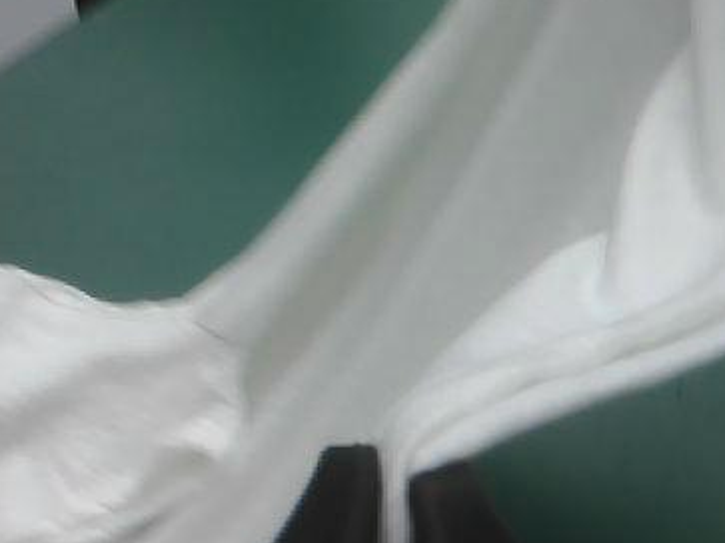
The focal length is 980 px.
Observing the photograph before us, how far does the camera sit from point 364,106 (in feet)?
2.208

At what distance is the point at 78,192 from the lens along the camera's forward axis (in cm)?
66.7

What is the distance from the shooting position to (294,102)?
0.685 meters

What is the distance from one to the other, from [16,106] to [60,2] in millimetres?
1399

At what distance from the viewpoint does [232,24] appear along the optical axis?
2.414 feet

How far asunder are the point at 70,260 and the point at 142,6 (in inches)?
9.12

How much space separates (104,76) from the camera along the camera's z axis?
72.4cm

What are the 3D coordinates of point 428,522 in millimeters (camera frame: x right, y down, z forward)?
(6, 24, 96)

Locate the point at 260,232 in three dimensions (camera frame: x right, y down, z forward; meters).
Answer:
(-0.065, -0.025, 0.629)

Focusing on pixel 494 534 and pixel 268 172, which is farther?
pixel 268 172

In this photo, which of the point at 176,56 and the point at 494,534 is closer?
the point at 494,534

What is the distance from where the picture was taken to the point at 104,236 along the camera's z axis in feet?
2.114

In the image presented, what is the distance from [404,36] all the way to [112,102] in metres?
0.213

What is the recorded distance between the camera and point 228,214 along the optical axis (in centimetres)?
64.0

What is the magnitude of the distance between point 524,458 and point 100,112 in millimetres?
387

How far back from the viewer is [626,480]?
0.515 m

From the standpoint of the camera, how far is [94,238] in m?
0.644

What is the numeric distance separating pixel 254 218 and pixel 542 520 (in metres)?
0.262

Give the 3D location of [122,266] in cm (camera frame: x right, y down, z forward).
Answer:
(-15.1, -0.3, 63.0)

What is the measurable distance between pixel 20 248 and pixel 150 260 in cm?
9.0
